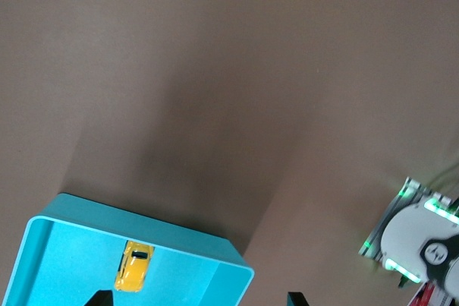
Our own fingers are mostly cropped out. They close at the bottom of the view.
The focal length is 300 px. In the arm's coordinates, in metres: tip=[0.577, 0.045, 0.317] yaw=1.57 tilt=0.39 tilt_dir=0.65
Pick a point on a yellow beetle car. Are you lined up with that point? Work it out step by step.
Yellow beetle car: at (137, 253)
Spot straight below the gripper: (161, 147)
Gap right in the picture ≈ -0.055 m
Gap up in the picture ≈ -0.162 m
Picture right, in the arm's axes = (cos(yaw), sin(yaw)) = (cos(1.57), sin(1.57)) = (0.001, 1.000)
Picture up, in the arm's axes = (-sin(yaw), cos(yaw)) = (-1.000, 0.001)
Move = gap right · picture right + gap up · picture up = -0.055 · (0.001, 1.000) + (-0.162) · (-1.000, 0.001) = (0.162, -0.055) m
Goal = tip + move = (0.577, 0.045) + (0.162, -0.055) = (0.739, -0.010) m
Distance to move = √(0.162² + (-0.055)²) = 0.171 m
Lined up (within 0.02 m)? 0.171 ≥ 0.02, so no
